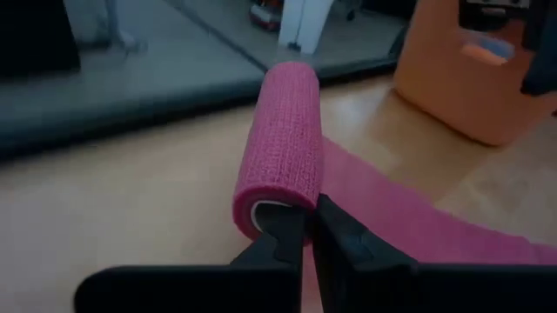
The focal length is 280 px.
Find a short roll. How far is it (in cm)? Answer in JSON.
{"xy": [283, 143], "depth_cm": 10.7}
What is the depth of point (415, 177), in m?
0.246
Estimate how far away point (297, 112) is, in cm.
12.4
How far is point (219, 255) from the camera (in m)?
0.154
